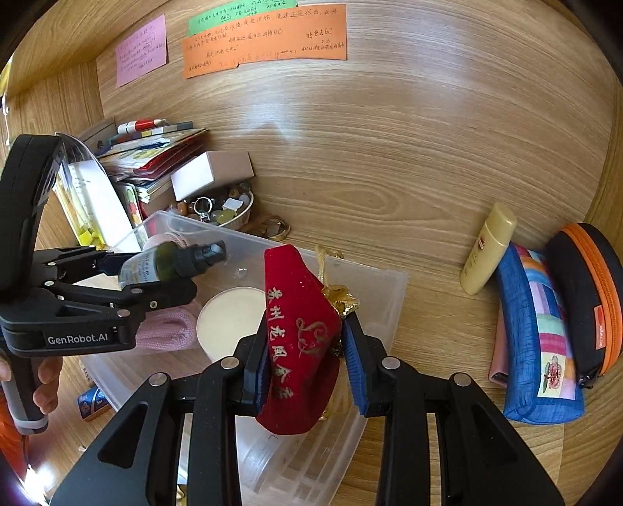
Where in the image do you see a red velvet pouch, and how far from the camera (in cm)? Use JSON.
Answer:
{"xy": [300, 343], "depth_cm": 8.9}

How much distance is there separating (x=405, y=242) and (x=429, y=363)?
147 millimetres

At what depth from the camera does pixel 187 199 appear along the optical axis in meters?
0.251

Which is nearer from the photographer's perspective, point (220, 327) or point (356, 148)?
point (220, 327)

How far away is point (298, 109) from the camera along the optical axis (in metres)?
0.216

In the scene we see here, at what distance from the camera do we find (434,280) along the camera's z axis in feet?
0.808

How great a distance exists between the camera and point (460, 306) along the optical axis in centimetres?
21.7

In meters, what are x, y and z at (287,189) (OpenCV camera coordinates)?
(-0.025, -0.084, 0.285)

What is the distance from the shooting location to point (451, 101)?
15.6cm

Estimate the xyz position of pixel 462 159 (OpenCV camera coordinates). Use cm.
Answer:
(15.3, -9.8, 18.7)

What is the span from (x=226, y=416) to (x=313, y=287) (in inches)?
2.48

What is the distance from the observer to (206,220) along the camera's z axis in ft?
0.792

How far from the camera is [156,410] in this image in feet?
0.161

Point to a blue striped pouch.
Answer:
[541,339]

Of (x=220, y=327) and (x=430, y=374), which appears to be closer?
(x=220, y=327)

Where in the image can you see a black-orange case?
[588, 295]

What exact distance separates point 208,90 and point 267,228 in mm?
200

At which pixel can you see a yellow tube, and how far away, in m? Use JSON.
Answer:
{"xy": [487, 248], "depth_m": 0.187}

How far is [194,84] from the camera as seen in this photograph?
222 mm

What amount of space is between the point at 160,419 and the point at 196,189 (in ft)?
0.769

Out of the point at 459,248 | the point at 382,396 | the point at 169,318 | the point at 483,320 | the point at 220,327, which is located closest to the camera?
the point at 382,396
